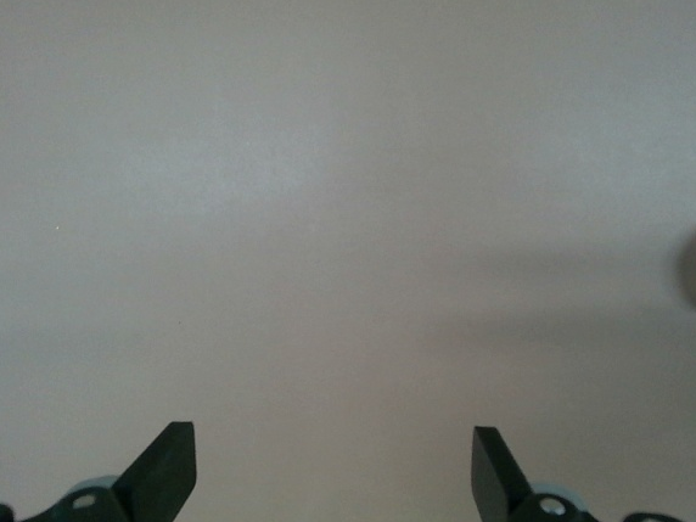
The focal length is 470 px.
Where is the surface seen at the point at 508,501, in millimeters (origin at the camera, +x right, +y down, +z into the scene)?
(39, 58, 111)

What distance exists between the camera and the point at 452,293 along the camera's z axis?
608 mm

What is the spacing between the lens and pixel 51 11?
61.2cm

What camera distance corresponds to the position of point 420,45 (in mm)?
581

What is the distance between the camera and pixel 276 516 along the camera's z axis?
2.159 feet

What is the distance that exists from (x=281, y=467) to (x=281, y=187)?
15.11 inches

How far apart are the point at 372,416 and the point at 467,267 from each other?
0.238 meters

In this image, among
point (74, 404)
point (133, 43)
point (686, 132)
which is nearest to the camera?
point (686, 132)

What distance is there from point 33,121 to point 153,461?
0.659 meters

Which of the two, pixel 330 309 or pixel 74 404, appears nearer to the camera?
pixel 330 309

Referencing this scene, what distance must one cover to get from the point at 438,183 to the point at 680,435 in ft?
1.510

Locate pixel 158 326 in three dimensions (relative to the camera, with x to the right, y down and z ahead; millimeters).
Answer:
(-257, 90, 645)

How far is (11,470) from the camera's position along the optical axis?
685 mm

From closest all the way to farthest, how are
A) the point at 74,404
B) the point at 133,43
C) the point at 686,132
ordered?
the point at 686,132 → the point at 133,43 → the point at 74,404

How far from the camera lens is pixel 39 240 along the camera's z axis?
645mm

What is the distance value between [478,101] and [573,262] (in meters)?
0.236

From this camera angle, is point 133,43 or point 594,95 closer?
point 594,95

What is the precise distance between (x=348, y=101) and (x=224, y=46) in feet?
0.556

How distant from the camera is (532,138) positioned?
0.581 metres

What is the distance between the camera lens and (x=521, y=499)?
0.111 m

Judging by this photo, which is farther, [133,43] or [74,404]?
[74,404]

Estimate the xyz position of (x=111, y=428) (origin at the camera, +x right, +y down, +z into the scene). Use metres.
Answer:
(-0.334, 0.238, 0.666)

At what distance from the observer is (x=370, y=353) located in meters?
0.624
